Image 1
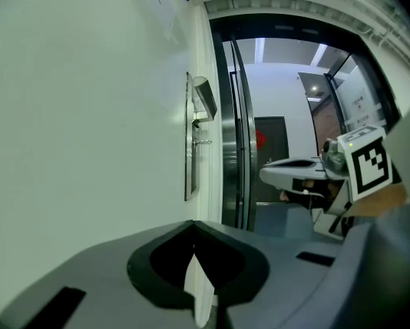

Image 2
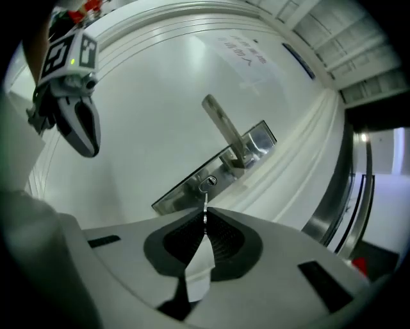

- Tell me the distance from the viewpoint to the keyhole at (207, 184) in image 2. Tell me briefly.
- I'd estimate 19.4 cm.
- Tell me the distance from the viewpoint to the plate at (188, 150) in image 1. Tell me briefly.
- Looks like 25.6 cm.
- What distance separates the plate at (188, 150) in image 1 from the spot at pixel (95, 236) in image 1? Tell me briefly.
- About 22.1 cm apart.
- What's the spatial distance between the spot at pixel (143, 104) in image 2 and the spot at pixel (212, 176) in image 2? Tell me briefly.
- Approximately 23.1 cm.
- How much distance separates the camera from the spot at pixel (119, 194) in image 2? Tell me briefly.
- 18.1 cm from the camera.
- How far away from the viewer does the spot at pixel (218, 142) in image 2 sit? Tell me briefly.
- Depth: 20.8 cm.
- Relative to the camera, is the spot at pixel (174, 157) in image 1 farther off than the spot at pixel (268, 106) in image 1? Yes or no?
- no
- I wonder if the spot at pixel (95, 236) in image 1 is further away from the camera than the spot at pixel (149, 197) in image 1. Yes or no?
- no
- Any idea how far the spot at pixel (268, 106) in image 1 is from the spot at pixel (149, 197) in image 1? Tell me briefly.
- Around 387.6 cm, point to point.
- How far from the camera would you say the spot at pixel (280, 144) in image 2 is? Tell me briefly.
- Roughly 22.0 cm from the viewpoint.
